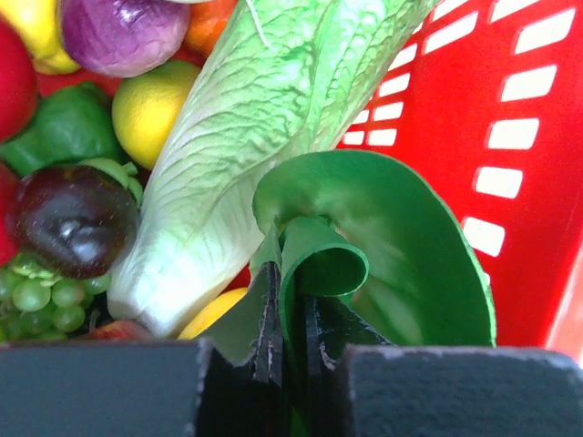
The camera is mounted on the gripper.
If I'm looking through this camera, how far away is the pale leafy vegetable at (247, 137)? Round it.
0.19 meters
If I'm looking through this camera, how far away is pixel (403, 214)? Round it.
0.12 meters
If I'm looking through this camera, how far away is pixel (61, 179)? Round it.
0.20 meters
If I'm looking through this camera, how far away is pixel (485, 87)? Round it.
0.14 meters
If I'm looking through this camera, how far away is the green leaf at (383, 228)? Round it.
0.13 meters
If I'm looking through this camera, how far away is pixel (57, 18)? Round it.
0.21 meters
